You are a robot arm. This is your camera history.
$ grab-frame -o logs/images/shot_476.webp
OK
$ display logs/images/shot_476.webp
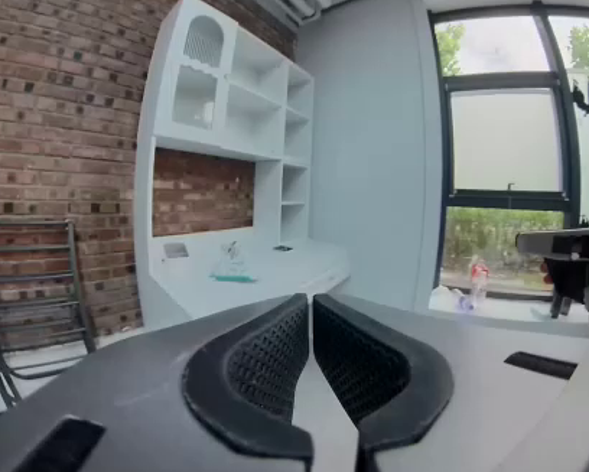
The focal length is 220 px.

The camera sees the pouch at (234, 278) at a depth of 78 cm.
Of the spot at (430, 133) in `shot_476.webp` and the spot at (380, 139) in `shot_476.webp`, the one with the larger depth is the spot at (380, 139) in `shot_476.webp`.
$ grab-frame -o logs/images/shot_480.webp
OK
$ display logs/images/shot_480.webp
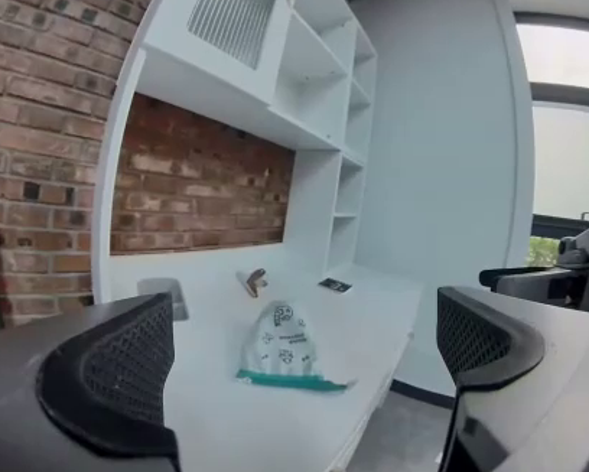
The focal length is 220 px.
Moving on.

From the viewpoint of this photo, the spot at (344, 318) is 59 cm away.
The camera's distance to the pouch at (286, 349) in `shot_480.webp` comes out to 39 cm.
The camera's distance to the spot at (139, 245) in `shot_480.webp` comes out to 60 cm.
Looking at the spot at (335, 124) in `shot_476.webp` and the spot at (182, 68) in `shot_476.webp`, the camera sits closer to the spot at (182, 68) in `shot_476.webp`.
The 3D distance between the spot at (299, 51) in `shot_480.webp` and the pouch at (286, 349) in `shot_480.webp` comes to 89 cm.
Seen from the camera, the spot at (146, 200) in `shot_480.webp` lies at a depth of 58 cm.
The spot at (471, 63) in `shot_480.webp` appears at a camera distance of 72 cm.
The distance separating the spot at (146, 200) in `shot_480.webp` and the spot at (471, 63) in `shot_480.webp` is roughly 161 cm.
